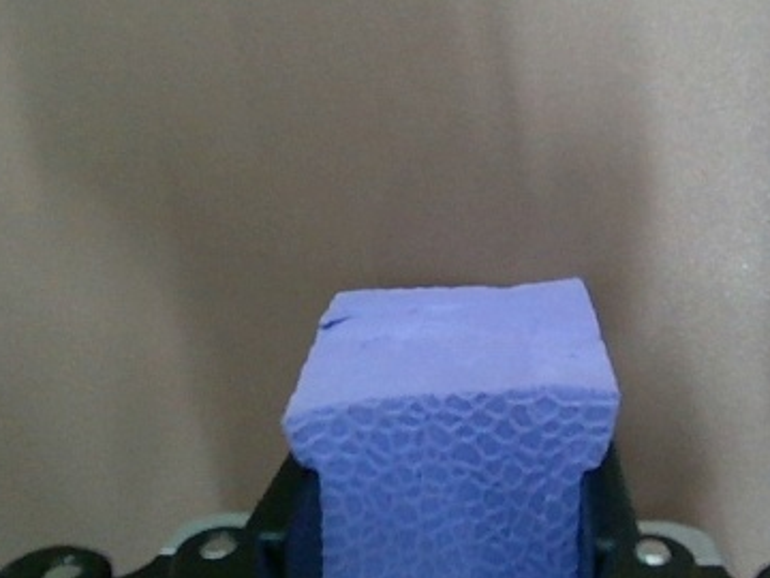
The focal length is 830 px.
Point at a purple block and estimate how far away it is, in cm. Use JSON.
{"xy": [450, 499], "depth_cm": 13.6}
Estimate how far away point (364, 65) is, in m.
0.189
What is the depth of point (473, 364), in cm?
14.5
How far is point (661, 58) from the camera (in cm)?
18.2
